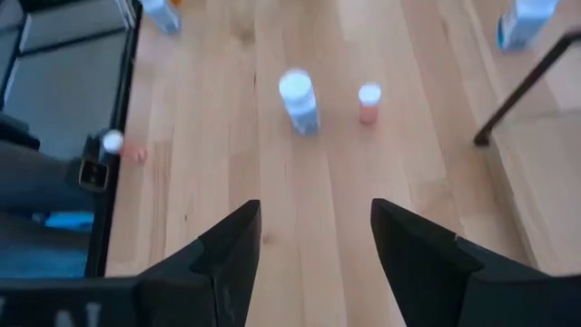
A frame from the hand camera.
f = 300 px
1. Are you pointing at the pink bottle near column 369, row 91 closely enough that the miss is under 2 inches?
No
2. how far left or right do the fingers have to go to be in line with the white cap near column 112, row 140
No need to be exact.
10 inches left
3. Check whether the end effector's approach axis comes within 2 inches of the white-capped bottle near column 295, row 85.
Yes
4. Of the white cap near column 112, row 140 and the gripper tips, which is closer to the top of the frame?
The white cap near column 112, row 140
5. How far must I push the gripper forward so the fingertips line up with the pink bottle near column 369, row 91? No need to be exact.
10 inches
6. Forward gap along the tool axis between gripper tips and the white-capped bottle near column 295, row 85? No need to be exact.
10 inches
